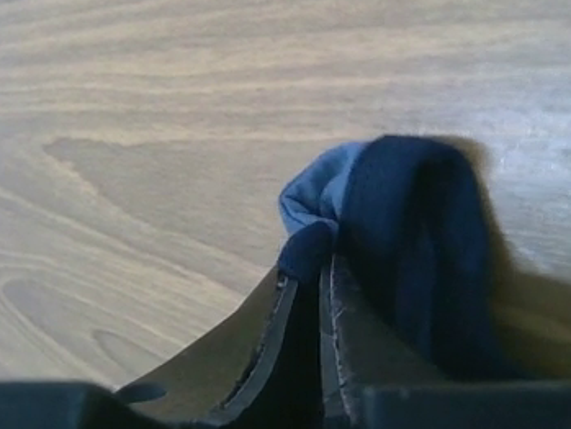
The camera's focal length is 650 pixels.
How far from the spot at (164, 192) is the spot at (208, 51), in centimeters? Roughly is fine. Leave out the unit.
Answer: 5
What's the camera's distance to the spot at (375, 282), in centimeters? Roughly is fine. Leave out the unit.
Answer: 15
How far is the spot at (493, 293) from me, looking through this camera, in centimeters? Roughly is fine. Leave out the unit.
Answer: 14
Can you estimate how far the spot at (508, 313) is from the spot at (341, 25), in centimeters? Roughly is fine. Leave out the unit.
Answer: 8
